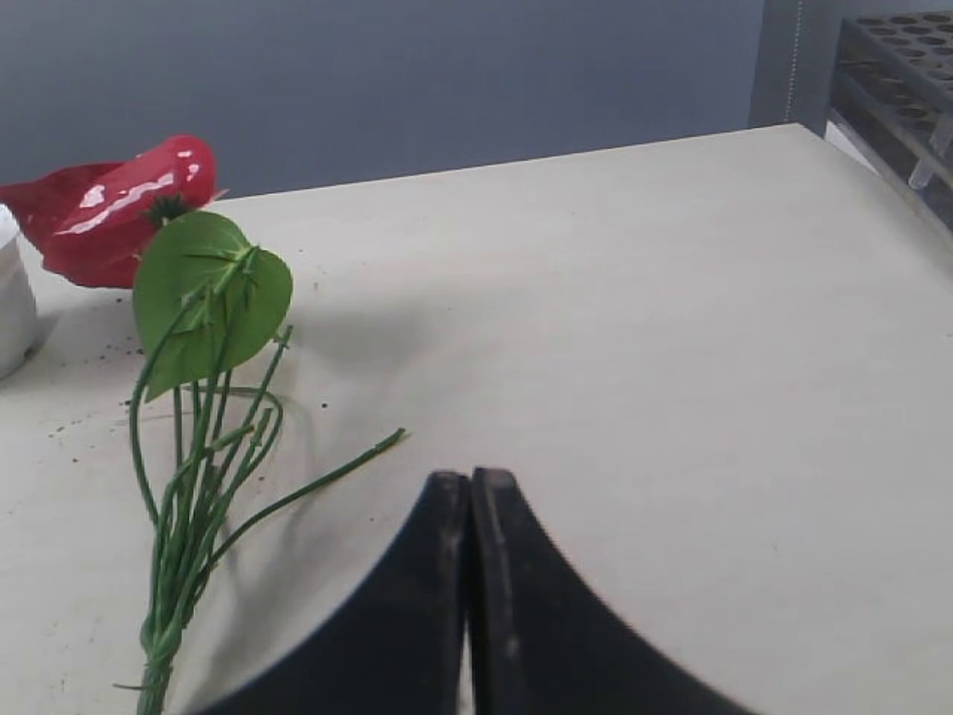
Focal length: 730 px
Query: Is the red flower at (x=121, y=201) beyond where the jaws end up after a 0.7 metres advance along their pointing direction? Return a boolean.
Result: false
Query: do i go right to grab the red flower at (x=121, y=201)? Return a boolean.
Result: false
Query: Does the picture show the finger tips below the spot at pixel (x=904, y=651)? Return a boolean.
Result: false
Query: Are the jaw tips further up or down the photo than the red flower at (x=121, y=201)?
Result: down
